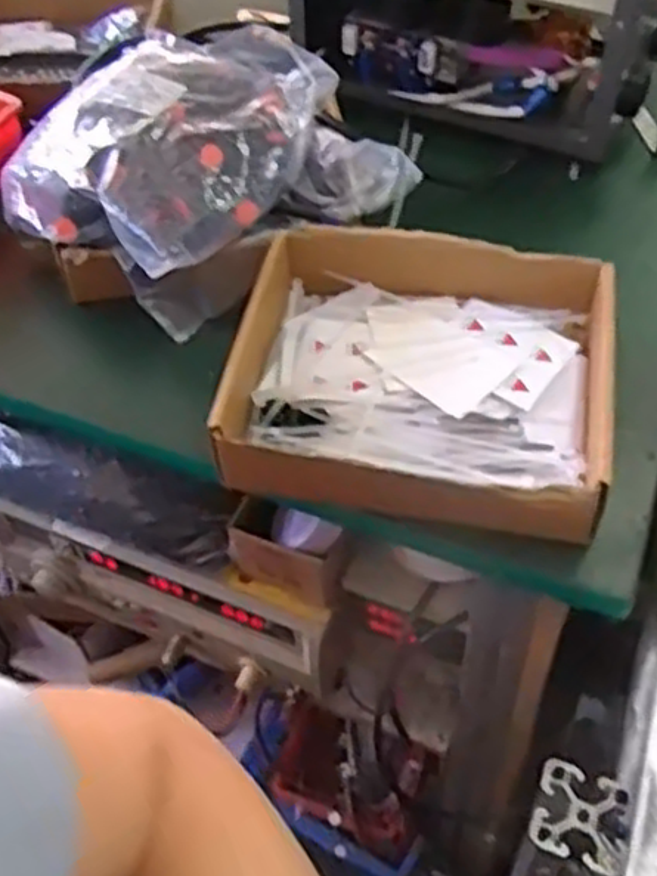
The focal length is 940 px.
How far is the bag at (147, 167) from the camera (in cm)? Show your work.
Endpoints: (268, 27), (50, 245)
True size ≈ 21.5 cm
Size in the image = √((268 − 50)² + (245 − 27)²) = 308 px
Depth = focal length × true size ÷ size in the image = 940 × 21.5 ÷ 308 = 65.6 cm
